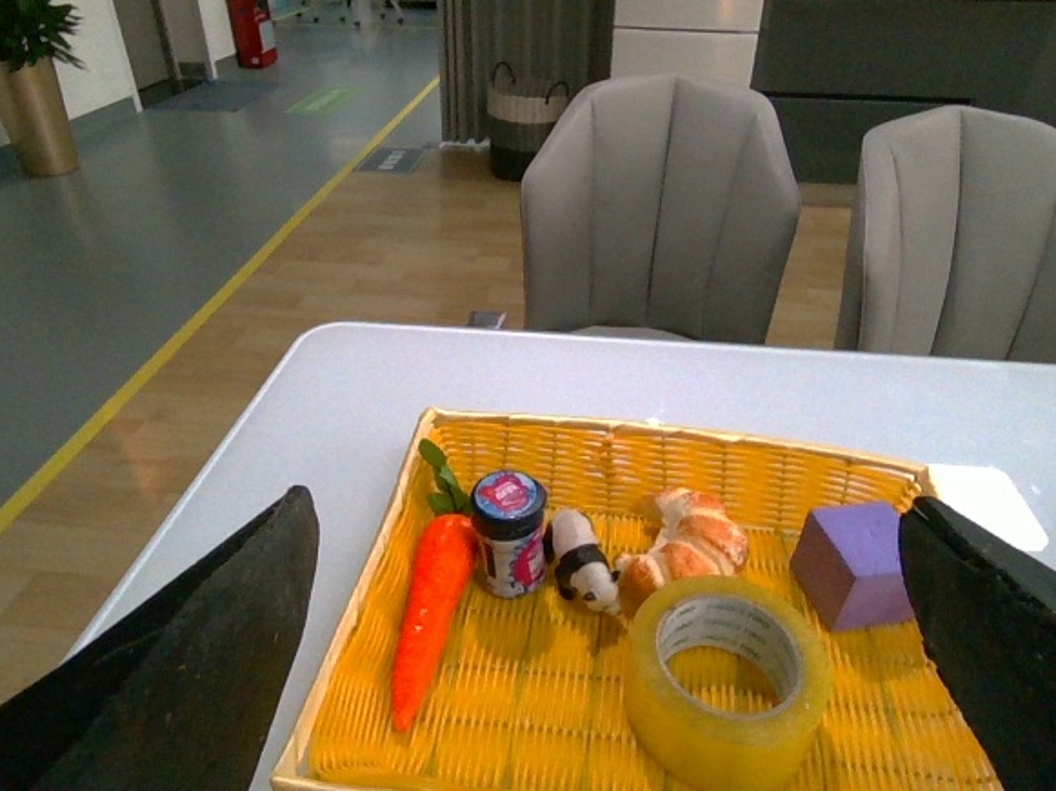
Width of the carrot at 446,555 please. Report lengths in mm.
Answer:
30 mm wide.
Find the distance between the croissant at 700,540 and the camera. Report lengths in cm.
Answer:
I'd say 48.5 cm.
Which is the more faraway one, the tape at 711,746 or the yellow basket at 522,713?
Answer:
The yellow basket, I'd say.
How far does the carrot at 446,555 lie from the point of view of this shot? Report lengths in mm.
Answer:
About 480 mm.
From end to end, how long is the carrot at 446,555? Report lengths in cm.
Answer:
13.6 cm.
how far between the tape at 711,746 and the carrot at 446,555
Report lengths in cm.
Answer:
My estimate is 19.8 cm.
